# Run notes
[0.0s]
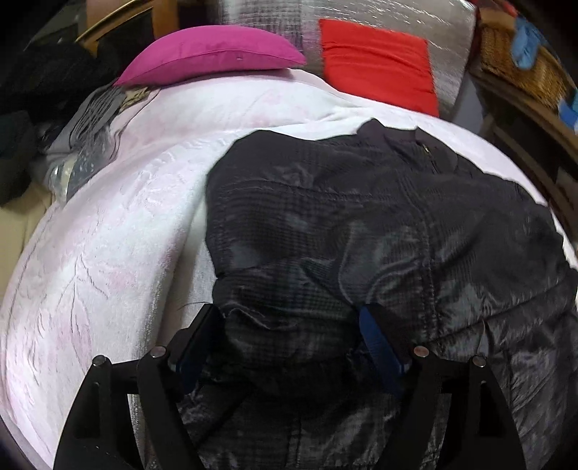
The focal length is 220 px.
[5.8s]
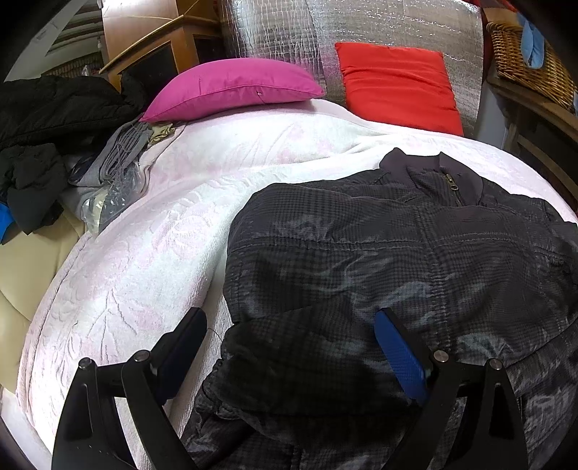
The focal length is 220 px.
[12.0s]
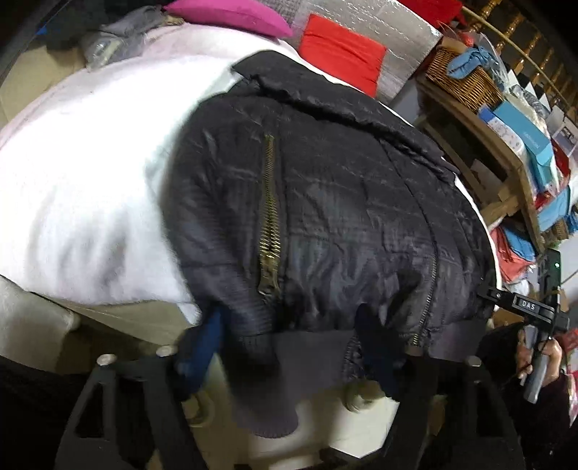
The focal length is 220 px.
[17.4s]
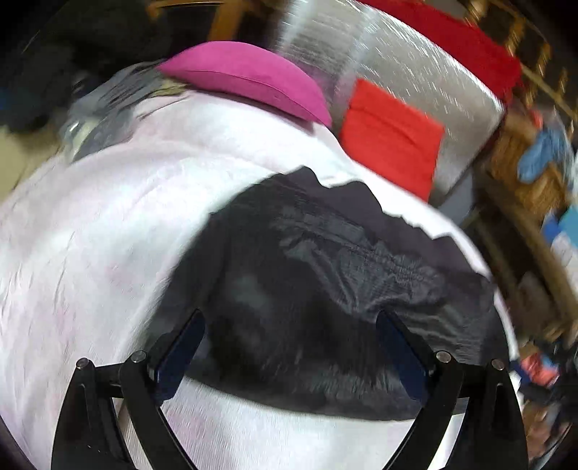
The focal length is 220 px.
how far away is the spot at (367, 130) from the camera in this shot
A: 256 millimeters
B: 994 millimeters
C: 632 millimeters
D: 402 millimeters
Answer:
C: 632 millimeters
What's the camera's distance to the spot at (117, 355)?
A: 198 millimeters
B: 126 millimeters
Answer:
B: 126 millimeters
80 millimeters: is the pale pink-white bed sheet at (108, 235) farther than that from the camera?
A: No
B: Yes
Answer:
B: Yes
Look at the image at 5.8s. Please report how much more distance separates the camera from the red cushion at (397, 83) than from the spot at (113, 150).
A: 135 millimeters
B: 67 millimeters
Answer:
A: 135 millimeters
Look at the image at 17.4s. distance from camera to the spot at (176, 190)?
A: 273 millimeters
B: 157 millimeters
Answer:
A: 273 millimeters
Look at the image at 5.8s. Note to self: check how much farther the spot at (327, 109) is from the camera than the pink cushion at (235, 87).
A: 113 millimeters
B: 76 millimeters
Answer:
B: 76 millimeters
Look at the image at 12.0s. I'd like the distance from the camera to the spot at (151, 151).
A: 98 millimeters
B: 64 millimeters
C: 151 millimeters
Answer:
C: 151 millimeters
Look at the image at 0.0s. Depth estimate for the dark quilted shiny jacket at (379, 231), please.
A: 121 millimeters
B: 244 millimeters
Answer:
A: 121 millimeters
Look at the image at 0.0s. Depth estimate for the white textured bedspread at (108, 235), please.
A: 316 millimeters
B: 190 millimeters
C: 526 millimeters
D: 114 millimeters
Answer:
B: 190 millimeters
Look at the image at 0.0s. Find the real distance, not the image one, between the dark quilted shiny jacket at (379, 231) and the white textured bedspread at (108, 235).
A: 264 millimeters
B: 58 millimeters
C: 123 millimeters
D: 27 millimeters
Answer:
A: 264 millimeters
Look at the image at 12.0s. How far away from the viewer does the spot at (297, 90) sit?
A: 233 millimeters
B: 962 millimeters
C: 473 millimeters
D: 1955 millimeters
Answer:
A: 233 millimeters
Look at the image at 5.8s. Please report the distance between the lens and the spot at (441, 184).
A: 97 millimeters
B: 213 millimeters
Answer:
B: 213 millimeters
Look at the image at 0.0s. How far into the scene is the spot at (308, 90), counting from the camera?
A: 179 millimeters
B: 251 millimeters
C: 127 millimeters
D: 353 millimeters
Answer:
D: 353 millimeters
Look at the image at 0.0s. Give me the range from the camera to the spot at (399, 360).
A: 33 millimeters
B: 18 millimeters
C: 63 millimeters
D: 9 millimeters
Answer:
C: 63 millimeters
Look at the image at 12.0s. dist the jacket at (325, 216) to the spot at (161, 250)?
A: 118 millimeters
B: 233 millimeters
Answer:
A: 118 millimeters
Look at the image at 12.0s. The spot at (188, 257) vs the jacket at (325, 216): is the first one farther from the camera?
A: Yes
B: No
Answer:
B: No
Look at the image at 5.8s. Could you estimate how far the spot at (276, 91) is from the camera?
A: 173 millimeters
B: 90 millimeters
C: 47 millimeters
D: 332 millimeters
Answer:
D: 332 millimeters
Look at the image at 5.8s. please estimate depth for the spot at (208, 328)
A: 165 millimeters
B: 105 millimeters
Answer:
A: 165 millimeters
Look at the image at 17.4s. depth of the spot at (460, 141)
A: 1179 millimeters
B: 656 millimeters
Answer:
B: 656 millimeters
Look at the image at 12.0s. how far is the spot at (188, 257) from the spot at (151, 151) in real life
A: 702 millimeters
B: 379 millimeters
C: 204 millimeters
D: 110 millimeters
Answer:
D: 110 millimeters
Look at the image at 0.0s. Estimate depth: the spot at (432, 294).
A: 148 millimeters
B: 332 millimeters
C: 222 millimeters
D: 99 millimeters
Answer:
D: 99 millimeters
